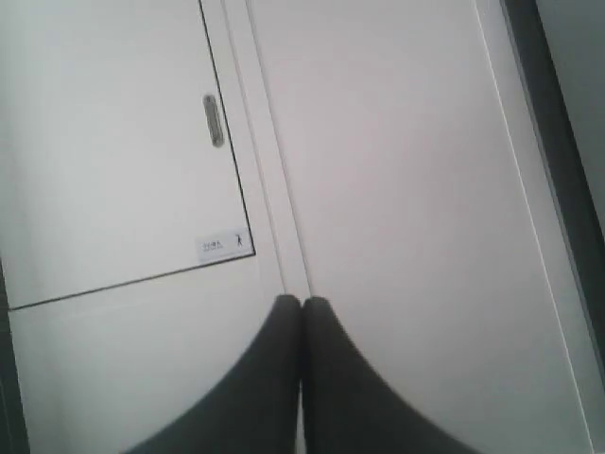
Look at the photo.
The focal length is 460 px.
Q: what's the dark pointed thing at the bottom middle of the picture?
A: probably the gripper's jaws
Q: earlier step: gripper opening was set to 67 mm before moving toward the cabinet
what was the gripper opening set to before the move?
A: the gripper opening was set to 67 mm.
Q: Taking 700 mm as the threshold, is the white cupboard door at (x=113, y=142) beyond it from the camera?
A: Yes.
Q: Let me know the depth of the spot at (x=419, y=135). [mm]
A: Around 1085 mm.
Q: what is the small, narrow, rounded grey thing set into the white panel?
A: it looks like a recessed pull handle.
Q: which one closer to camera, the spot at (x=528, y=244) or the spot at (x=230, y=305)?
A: The spot at (x=528, y=244).
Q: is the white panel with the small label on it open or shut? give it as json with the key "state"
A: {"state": "shut"}
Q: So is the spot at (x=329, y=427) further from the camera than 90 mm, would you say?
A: No.
